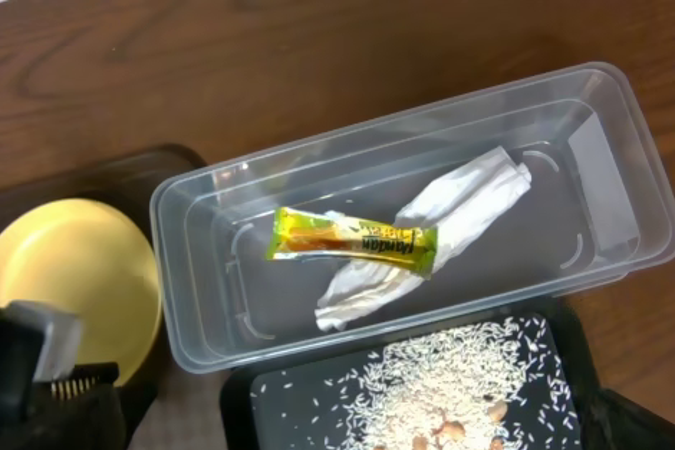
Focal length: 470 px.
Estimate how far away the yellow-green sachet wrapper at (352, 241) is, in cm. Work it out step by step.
Real size ≈ 12.8 cm
Endpoints: (274, 233), (435, 251)
Size in the image = sqrt((435 - 274)^2 + (251 - 233)^2) = 162 px
Depth = focal length * real size / size in the image = 470 * 12.8 / 162 = 37.1 cm
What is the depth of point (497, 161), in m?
0.36
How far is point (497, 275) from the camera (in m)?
0.37
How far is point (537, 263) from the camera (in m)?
0.37
